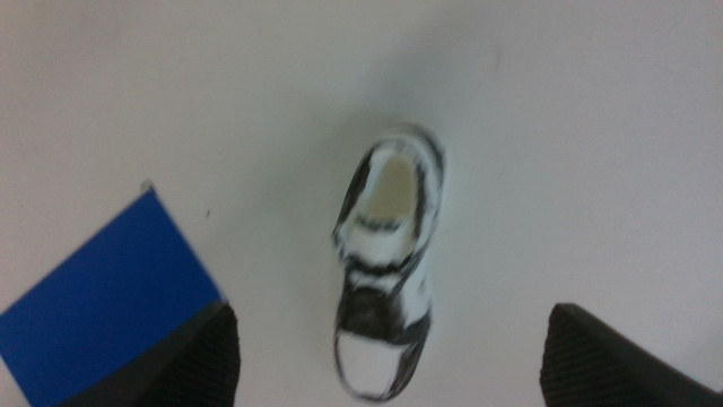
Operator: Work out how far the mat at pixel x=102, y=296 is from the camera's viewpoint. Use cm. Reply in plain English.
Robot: Around 37.7 cm.
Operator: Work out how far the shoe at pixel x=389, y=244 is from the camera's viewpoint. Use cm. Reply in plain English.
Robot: Around 24.0 cm.
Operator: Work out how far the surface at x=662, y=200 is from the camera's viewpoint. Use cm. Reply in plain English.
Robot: Around 26.1 cm.
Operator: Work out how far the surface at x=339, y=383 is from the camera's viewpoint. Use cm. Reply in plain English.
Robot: Around 32.2 cm.
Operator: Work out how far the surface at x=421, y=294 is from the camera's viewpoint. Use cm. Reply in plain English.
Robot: Around 26.7 cm.
